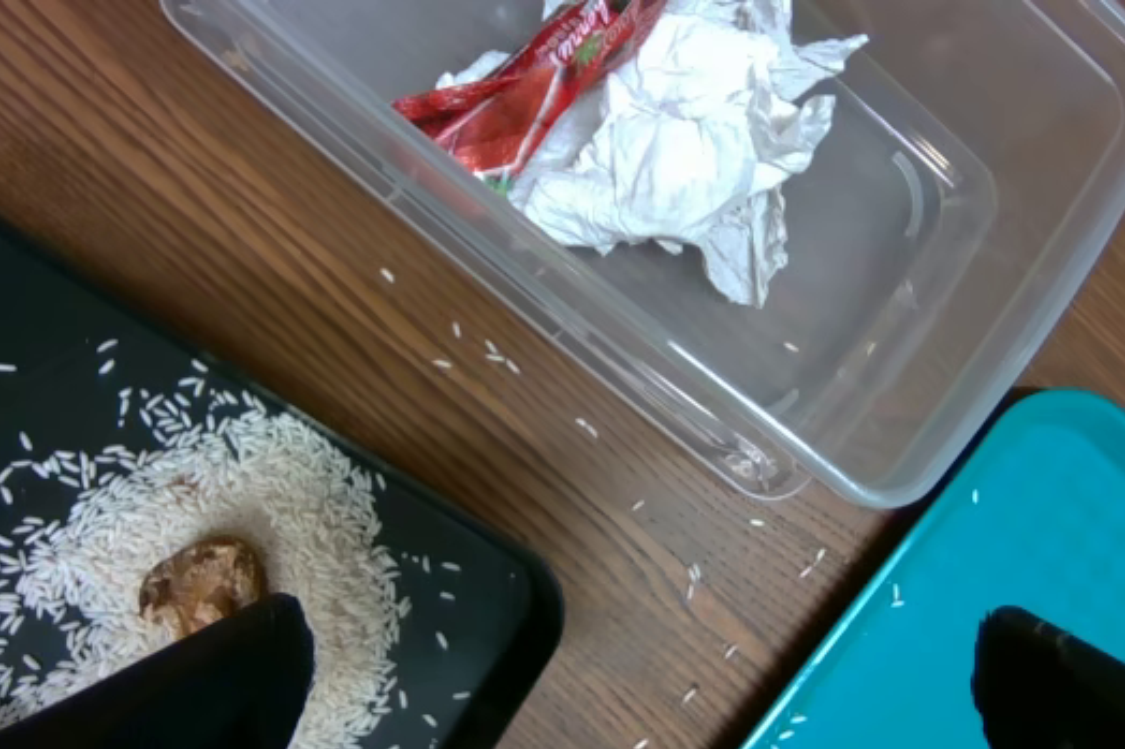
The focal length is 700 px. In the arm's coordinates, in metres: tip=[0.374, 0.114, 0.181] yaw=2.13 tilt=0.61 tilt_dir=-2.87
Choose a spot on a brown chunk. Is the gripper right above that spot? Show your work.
Brown chunk: at (207, 580)
Spot straight below the gripper: (550, 531)
Offset right in the image ≈ -0.116 m
Offset up in the image ≈ -0.015 m
Image right, in the arm's axes = (cos(yaw), sin(yaw)) = (cos(2.13), sin(2.13)) = (-0.531, 0.848)
Image up, in the arm's axes = (-sin(yaw), cos(yaw)) = (-0.848, -0.531)
Move = offset right * image right + offset up * image up = -0.116 * (-0.531, 0.848) + (-0.015) * (-0.848, -0.531) = (0.074, -0.090) m
Goal = tip + move = (0.374, 0.114) + (0.074, -0.090) = (0.448, 0.024) m
Distance to move = sqrt(0.074^2 + (-0.090)^2) = 0.117 m
Lined up (within 0.02 m)? 0.117 >= 0.02, so no
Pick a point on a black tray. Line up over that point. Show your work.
Black tray: at (35, 320)
Spot straight below the gripper: (550, 531)
Offset right in the image ≈ -0.187 m
Offset up in the image ≈ 0.075 m
Image right, in the arm's axes = (cos(yaw), sin(yaw)) = (cos(2.13), sin(2.13)) = (-0.531, 0.848)
Image up, in the arm's axes = (-sin(yaw), cos(yaw)) = (-0.848, -0.531)
Move = offset right * image right + offset up * image up = -0.187 * (-0.531, 0.848) + 0.075 * (-0.848, -0.531) = (0.036, -0.198) m
Goal = tip + move = (0.374, 0.114) + (0.036, -0.198) = (0.410, -0.084) m
Distance to move = sqrt(0.036^2 + (-0.198)^2) = 0.201 m
Lined up before the move (within 0.02 m)? 0.201 >= 0.02, so no
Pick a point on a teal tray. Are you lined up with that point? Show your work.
Teal tray: at (1076, 533)
Spot straight below the gripper: (550, 531)
Offset right in the image ≈ 0.238 m
Offset up in the image ≈ 0.000 m
Image right, in the arm's axes = (cos(yaw), sin(yaw)) = (cos(2.13), sin(2.13)) = (-0.531, 0.848)
Image up, in the arm's axes = (-sin(yaw), cos(yaw)) = (-0.848, -0.531)
Move = offset right * image right + offset up * image up = 0.238 * (-0.531, 0.848) + 0.000 * (-0.848, -0.531) = (-0.126, 0.202) m
Goal = tip + move = (0.374, 0.114) + (-0.126, 0.202) = (0.248, 0.316) m
Distance to move = sqrt((-0.126)^2 + 0.202^2) = 0.238 m
Lined up (within 0.02 m)? 0.238 >= 0.02, so no
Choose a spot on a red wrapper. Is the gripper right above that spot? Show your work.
Red wrapper: at (488, 119)
Spot straight below the gripper: (550, 531)
Offset right in the image ≈ -0.029 m
Offset up in the image ≈ 0.148 m
Image right, in the arm's axes = (cos(yaw), sin(yaw)) = (cos(2.13), sin(2.13)) = (-0.531, 0.848)
Image up, in the arm's axes = (-sin(yaw), cos(yaw)) = (-0.848, -0.531)
Move = offset right * image right + offset up * image up = -0.029 * (-0.531, 0.848) + 0.148 * (-0.848, -0.531) = (-0.110, -0.103) m
Goal = tip + move = (0.374, 0.114) + (-0.110, -0.103) = (0.264, 0.011) m
Distance to move = sqrt((-0.110)^2 + (-0.103)^2) = 0.151 m
Lined up (within 0.02 m)? 0.151 >= 0.02, so no
